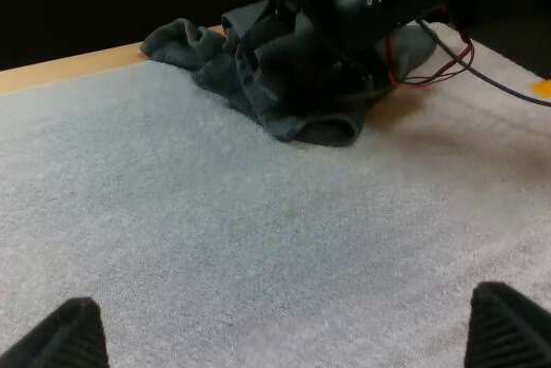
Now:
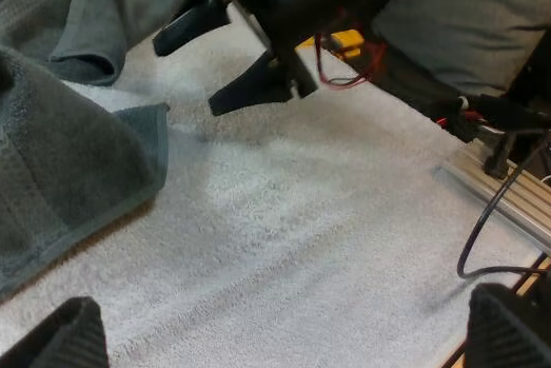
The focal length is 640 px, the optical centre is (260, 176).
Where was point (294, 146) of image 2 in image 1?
[546, 204]
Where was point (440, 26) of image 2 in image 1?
out of view
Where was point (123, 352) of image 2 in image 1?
out of view
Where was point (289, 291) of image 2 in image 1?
hidden
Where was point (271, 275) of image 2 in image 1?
hidden
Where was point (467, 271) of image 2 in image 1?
out of view
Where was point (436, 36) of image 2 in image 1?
out of view
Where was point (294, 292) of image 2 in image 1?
out of view
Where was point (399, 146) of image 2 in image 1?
out of view
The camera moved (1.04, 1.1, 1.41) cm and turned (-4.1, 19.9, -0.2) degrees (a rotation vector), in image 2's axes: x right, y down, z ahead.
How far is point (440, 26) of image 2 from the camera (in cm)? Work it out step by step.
Match in image 1: out of view, so can't triangulate
Estimated depth ≈ 125.0 cm
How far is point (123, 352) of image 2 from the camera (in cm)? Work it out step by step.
Match in image 1: out of view, so can't triangulate
Estimated depth ≈ 41.0 cm
